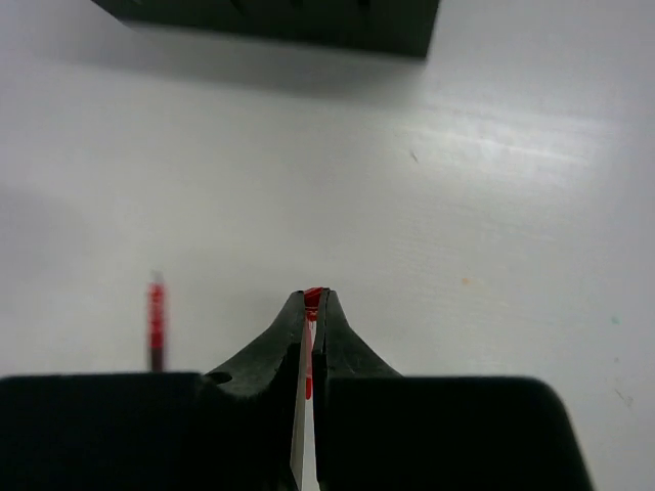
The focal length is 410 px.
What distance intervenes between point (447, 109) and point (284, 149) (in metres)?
0.089

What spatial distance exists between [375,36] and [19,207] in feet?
0.758

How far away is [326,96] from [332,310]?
0.138m

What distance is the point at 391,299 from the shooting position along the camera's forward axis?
22.5cm

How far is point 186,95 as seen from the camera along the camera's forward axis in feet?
0.738

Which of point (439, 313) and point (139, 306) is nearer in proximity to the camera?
point (439, 313)

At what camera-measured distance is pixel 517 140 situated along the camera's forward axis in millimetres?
208

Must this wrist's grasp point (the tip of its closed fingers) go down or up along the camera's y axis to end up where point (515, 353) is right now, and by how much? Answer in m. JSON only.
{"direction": "down", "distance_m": 0.038}

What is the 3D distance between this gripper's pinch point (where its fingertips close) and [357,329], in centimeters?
8.7

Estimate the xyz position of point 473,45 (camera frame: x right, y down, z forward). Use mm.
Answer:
(74, -104, 205)

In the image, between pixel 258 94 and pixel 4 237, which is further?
pixel 4 237

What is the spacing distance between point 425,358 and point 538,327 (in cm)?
6.3

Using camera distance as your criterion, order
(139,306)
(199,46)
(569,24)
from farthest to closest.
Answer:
(139,306) > (199,46) > (569,24)

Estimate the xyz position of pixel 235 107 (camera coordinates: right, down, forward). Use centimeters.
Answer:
(-5.2, -7.8, 22.3)

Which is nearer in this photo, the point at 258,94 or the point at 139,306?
the point at 258,94

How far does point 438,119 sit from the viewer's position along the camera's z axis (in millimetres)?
211

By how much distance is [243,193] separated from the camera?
0.748 feet

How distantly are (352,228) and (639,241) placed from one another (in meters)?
0.149

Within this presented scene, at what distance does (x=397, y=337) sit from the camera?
0.745 ft

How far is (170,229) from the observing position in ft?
0.773

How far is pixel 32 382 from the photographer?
3.4cm

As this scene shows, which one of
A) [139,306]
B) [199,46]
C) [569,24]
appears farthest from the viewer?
[139,306]

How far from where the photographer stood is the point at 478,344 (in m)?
0.222

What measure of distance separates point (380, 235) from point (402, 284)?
0.030 m

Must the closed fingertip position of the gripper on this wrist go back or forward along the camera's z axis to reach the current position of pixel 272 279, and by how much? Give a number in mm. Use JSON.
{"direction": "forward", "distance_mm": 83}

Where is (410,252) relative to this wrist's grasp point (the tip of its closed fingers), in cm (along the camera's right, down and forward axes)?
(5.0, -1.7, 7.2)

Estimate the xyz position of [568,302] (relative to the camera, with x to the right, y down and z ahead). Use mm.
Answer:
(128, 29, 214)
